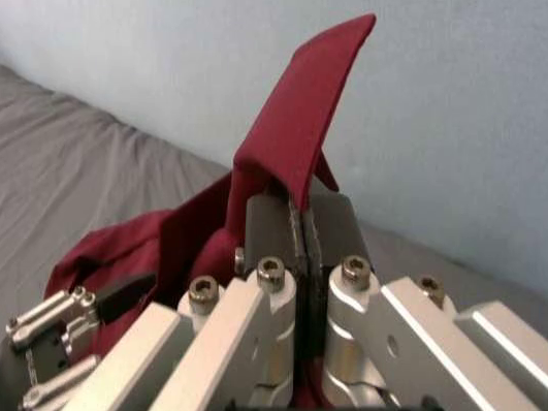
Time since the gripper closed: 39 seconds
In terms of distance to the camera, which is greater: the spot at pixel (115,157) or the point @ (303,96)?

the spot at pixel (115,157)

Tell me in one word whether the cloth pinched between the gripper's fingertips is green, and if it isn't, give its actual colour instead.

Red

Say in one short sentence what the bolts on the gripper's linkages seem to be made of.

They seem to be made of metal.

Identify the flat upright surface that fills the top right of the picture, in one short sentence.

It is a plain wall.

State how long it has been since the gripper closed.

39 seconds

